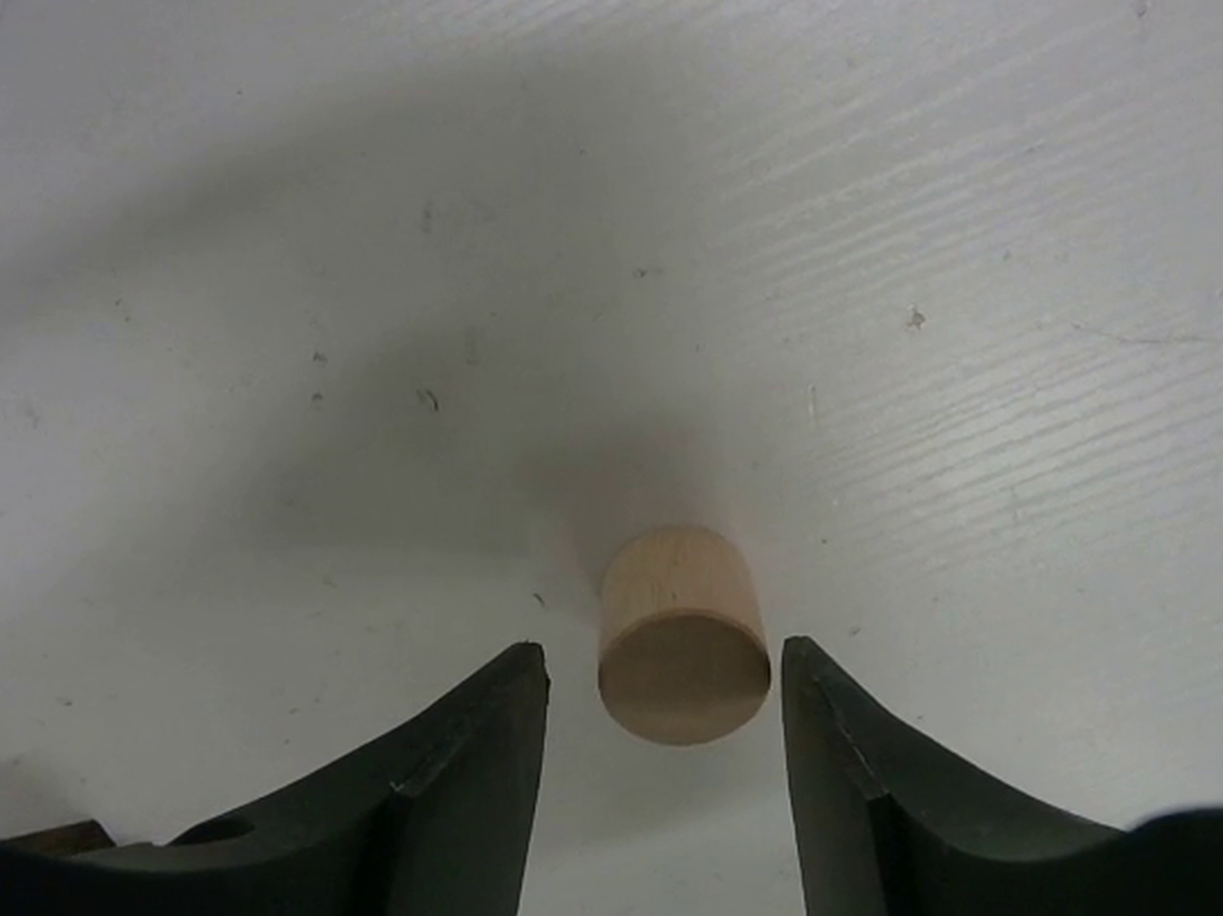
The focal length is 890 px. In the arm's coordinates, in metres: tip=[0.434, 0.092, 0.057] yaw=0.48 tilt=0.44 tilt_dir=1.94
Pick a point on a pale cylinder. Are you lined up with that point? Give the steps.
Pale cylinder: pixel (682, 632)
Spot straight below the gripper: (663, 658)
Offset right in the picture ≈ 0.003 m
Offset up in the picture ≈ 0.006 m
Picture right, in the arm's axes = (cos(yaw), sin(yaw)) = (cos(0.48), sin(0.48)) = (0.887, 0.462)
Picture up, in the arm's axes = (-sin(yaw), cos(yaw)) = (-0.462, 0.887)
Move = offset right × picture right + offset up × picture up = 0.003 × (0.887, 0.462) + 0.006 × (-0.462, 0.887) = (0.000, 0.007) m
Goal = tip + move = (0.434, 0.092) + (0.000, 0.007) = (0.434, 0.099) m
Length of the move = √(0.000² + 0.007²) = 0.007 m
Lined up (within 0.02 m)? 0.007 < 0.02, so yes
